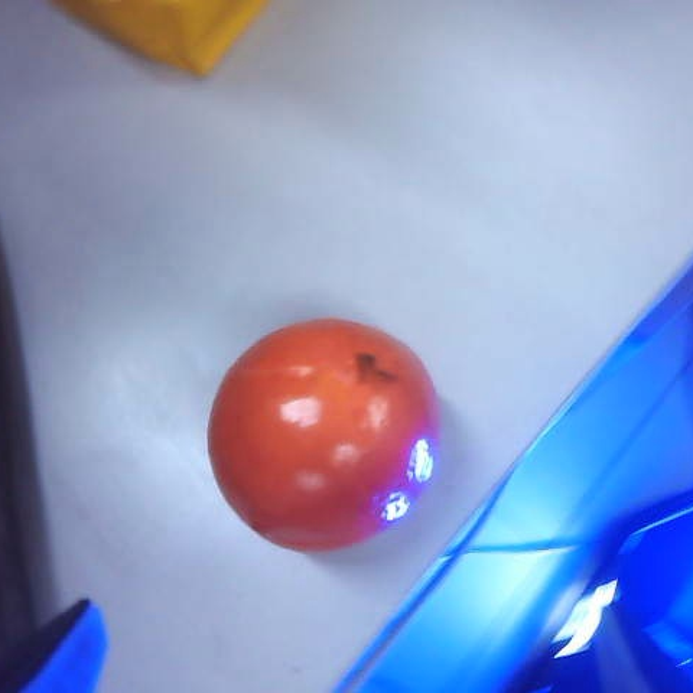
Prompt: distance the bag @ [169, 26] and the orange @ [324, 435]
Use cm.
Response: 21.4 centimetres

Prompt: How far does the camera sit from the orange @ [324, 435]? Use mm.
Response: 188 millimetres

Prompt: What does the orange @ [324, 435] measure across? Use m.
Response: 0.074 metres

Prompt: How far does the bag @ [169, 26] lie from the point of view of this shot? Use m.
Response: 0.292 metres

